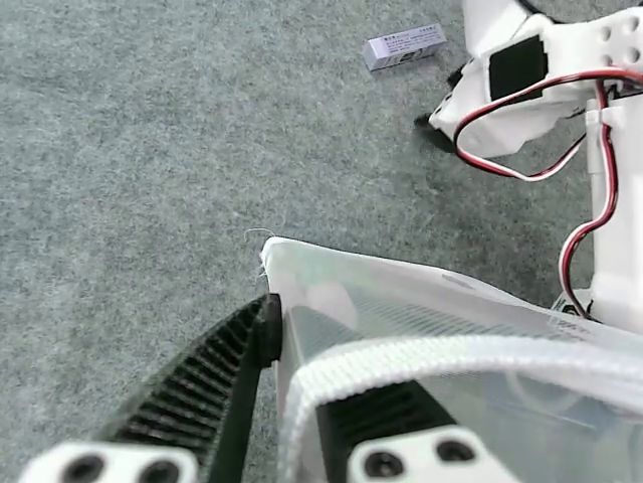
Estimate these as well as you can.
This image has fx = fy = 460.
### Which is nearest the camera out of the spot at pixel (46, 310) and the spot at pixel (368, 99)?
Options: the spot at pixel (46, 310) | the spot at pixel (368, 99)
the spot at pixel (46, 310)

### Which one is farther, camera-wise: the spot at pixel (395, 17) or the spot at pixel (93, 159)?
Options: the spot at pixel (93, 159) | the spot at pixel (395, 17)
the spot at pixel (395, 17)

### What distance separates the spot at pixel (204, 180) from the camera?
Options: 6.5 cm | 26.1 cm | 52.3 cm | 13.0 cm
26.1 cm

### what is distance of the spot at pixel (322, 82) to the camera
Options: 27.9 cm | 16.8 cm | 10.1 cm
27.9 cm

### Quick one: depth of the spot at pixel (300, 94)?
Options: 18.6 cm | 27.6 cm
27.6 cm

